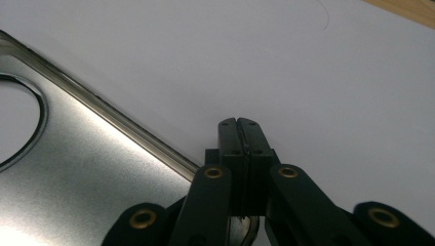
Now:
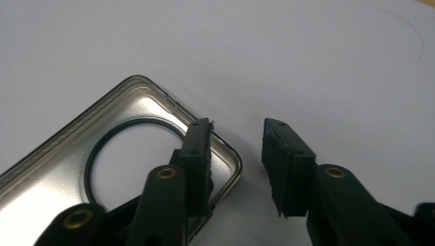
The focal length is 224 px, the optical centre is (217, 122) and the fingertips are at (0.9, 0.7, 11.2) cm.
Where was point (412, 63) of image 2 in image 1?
[321, 29]
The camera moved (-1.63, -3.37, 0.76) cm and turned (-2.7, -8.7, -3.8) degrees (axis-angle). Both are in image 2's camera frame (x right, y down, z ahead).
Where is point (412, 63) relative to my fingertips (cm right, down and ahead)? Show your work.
In image 1: (321, 29)
Lens distortion: small
Corrected for the turn = (321, 29) rotated by (2.7, 8.7, 3.8) degrees = (376, 16)
Shift in y = 16 - 63 = -47 px
Pixels from centre = 16 - 122 = -106 px
Depth = (focal length · move down - pixels from centre · move ahead) / shift = (224 · (-3.37) - (-106) · 0.76) / (-47) = (-754.88 - (-80.56)) / (-47) = -674.32 / (-47) = 14.3 cm
Right of the camera ≈ 12.6 cm
Down from the camera ≈ -3.9 cm
From the fingertips = (right, down, depth) - fingertips = (12.6, -3.9, 14.3) - (0.9, 0.7, 11.2) = (11.7, -4.6, 3.1) cm
Between the fingers? no
